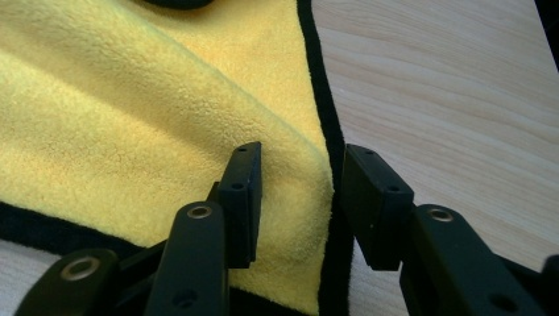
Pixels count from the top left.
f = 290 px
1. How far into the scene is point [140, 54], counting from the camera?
Close to 9.6 cm.
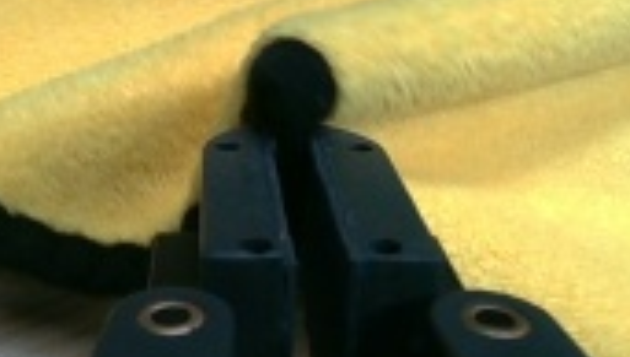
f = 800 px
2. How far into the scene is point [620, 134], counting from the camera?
Close to 22.7 cm.
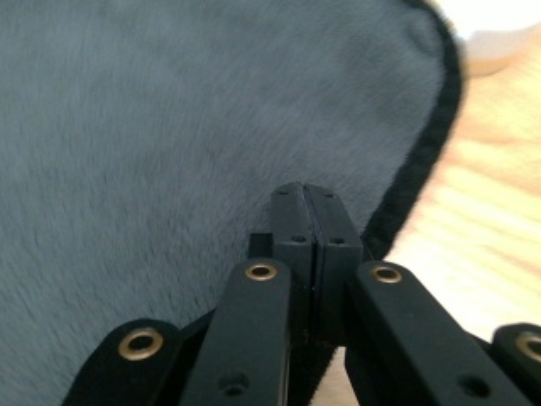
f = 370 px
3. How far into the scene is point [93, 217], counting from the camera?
Close to 10.8 cm.
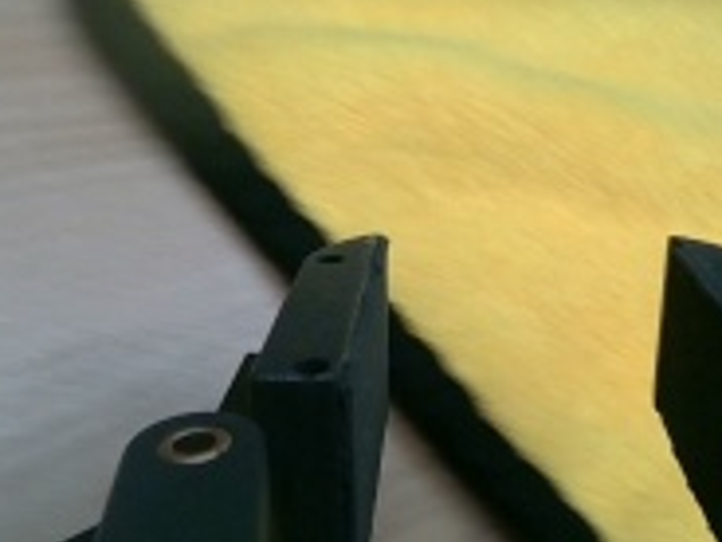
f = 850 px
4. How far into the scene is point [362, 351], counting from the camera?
Close to 8.3 cm.
